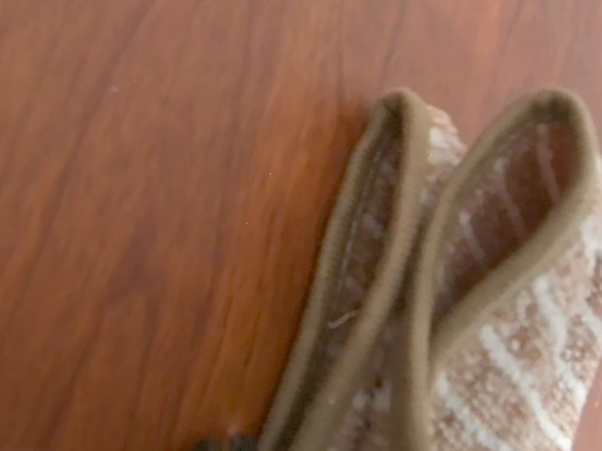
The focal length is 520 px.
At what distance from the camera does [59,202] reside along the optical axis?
69 mm

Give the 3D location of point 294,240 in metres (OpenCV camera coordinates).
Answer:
(-0.002, 0.002, 0.109)

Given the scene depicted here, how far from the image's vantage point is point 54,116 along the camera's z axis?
6.6 centimetres

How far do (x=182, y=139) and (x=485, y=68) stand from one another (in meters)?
0.12

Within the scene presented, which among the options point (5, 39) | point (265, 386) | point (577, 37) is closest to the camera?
point (5, 39)

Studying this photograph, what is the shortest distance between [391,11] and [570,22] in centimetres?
13.0

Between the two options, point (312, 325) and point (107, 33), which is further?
point (312, 325)

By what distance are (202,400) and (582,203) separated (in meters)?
0.08

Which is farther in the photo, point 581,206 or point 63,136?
point 581,206

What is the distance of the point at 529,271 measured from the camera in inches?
4.40

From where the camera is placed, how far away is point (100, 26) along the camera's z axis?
68mm

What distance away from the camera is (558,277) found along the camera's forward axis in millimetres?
118

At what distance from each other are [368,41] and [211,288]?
6.3 cm

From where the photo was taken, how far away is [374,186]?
0.384ft

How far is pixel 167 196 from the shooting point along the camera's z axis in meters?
0.08

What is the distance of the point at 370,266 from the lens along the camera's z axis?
11.3 cm

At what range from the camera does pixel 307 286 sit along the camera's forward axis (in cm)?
11.5

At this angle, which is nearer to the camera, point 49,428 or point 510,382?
point 49,428

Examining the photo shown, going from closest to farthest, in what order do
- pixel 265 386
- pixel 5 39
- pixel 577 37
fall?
pixel 5 39
pixel 265 386
pixel 577 37

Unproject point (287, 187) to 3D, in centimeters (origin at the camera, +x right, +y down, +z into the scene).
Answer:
(-0.3, -0.7, 10.4)

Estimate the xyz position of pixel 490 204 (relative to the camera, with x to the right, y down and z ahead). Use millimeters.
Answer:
(39, -5, 116)

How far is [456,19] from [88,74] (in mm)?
111

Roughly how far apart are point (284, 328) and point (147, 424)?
3.4 cm
